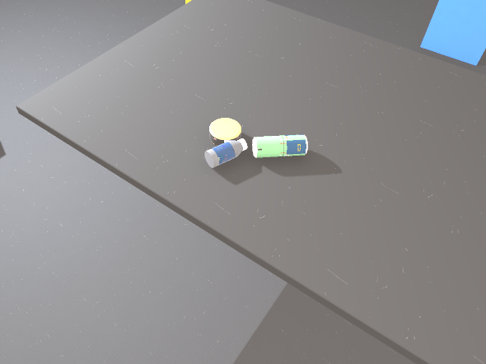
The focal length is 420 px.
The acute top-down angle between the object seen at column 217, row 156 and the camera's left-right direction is 34°.
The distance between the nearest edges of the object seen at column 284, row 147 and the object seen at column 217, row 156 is 0.015 metres.
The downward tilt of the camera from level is 50°.
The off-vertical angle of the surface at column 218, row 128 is 90°.
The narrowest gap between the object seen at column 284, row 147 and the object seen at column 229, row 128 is 0.039 metres.
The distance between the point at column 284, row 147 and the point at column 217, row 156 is 0.171 metres.
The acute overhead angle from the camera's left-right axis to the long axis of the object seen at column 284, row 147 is 7°.
